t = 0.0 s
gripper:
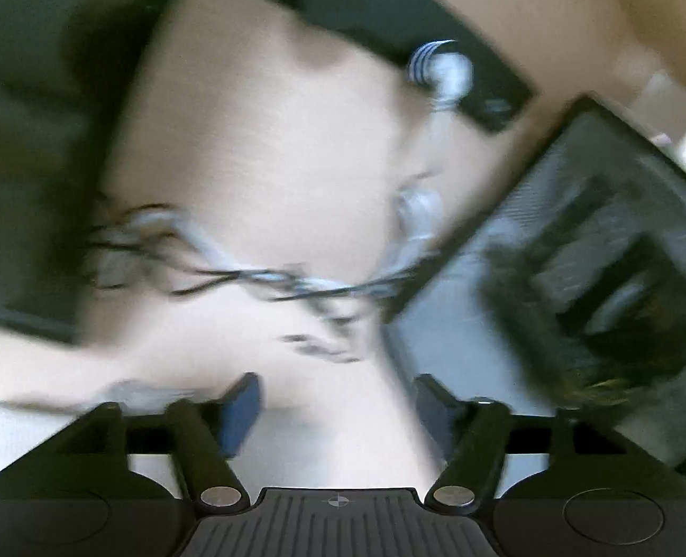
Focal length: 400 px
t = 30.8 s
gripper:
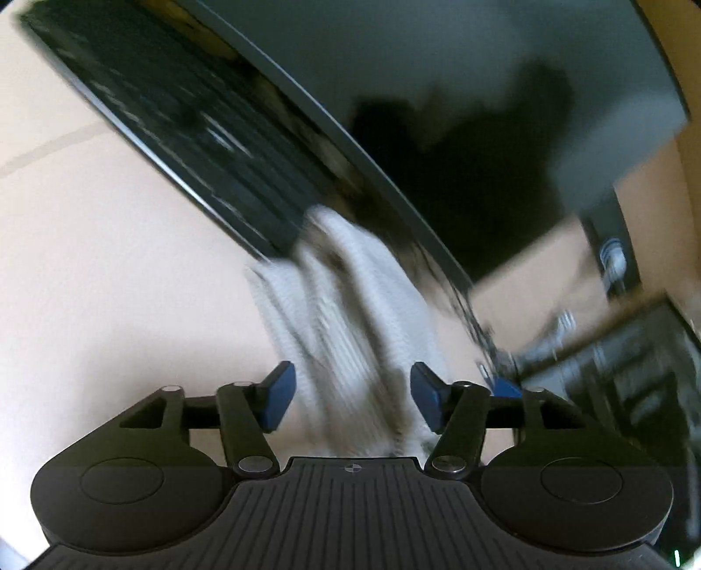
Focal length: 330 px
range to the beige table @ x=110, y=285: 15.5 centimetres
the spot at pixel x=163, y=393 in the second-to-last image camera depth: 29.5 centimetres
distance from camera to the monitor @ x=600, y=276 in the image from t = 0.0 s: 31.1 centimetres
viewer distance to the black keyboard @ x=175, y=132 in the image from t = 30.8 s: 21.3 centimetres
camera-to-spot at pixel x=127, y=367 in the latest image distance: 14.4 centimetres
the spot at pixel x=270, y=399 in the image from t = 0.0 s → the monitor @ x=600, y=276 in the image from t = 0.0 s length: 33.0 centimetres
